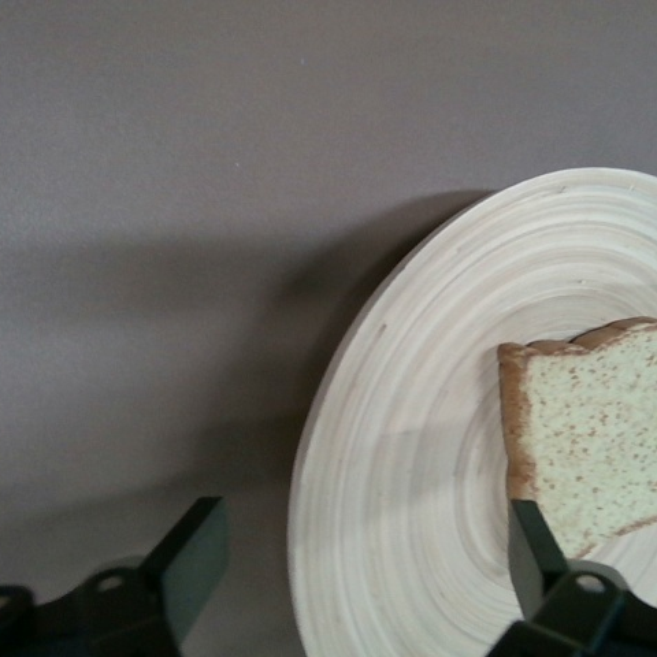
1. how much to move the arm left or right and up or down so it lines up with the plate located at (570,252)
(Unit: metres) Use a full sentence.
0.091 meters to the right and 0.093 meters up should do it.
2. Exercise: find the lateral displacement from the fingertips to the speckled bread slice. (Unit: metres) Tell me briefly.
Maybe 0.122 meters to the right.
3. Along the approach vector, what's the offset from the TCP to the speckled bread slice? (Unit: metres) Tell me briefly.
It's 0.106 meters.
